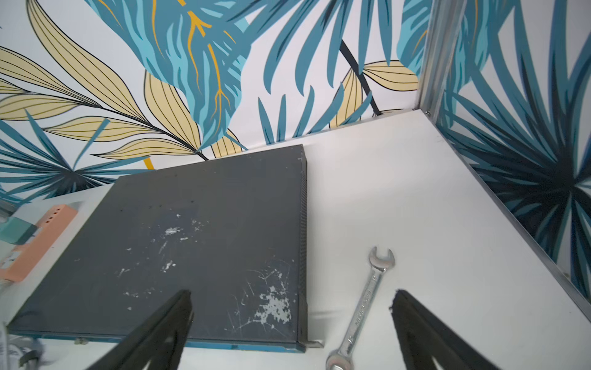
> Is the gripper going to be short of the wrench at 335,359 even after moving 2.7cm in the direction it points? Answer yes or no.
yes
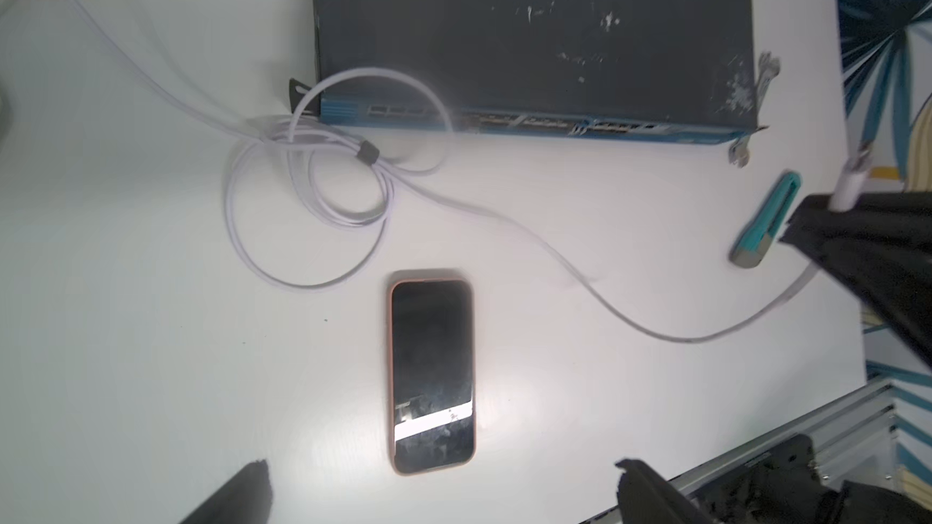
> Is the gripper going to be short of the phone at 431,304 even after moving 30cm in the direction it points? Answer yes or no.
no
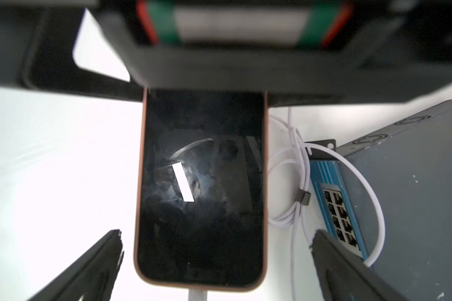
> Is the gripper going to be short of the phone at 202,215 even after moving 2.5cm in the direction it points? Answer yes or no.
no
